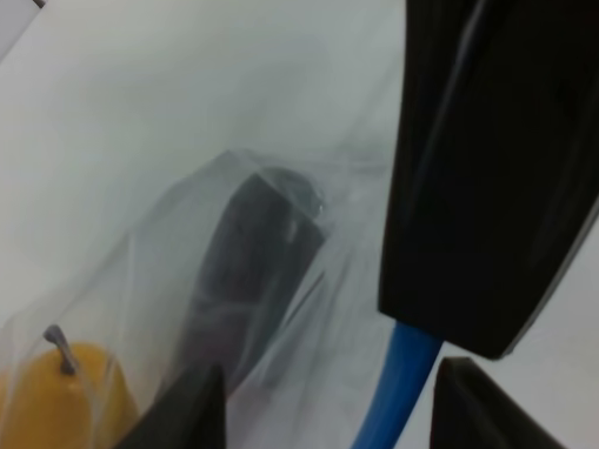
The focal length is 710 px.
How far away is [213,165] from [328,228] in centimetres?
9.0

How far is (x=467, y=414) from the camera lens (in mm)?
99

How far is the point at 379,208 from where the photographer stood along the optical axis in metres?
0.31

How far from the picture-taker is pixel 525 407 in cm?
26.1

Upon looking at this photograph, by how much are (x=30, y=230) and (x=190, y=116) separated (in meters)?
0.11

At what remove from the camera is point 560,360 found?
264 mm

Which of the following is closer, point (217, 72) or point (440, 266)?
point (440, 266)

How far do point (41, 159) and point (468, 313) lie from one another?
364 mm

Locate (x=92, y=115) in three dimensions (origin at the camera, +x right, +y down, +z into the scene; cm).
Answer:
(-12.0, -6.3, 42.0)

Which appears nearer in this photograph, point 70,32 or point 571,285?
point 571,285

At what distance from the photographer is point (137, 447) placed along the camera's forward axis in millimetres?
92

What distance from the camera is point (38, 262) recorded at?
1.253ft

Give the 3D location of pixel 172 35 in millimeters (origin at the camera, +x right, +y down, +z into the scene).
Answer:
(-75, -111, 426)

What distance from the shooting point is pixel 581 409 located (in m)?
0.25

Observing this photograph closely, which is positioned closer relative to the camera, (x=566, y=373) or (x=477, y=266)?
(x=477, y=266)

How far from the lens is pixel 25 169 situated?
419mm
